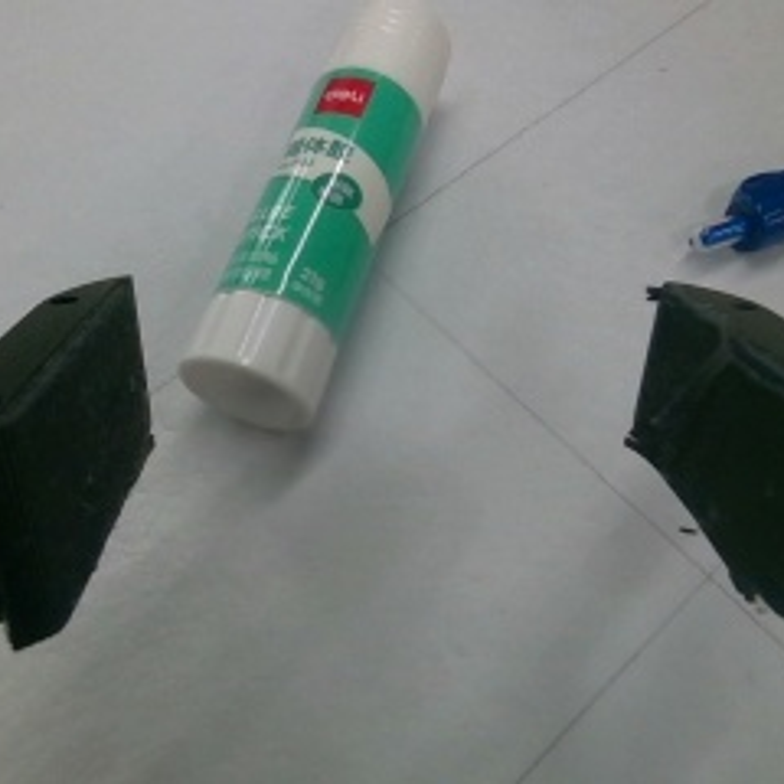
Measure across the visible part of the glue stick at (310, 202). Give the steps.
Physical span ≈ 2.4 cm
Edge pixels: (265, 185), (384, 230)
Span in the image = √((384 − 265)² + (230 − 185)²) = 127 px
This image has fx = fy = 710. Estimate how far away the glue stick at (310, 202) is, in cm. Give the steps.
Distance from the camera = focal length × physical span / span in the image = 710 × 2.4 / 127 = 13.4 cm
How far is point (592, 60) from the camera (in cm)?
17.8
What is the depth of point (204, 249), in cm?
15.5
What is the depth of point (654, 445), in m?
0.10
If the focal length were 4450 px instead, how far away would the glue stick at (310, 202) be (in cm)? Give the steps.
Distance from the camera = focal length × physical span / span in the image = 4450 × 2.4 / 127 = 84.1 cm
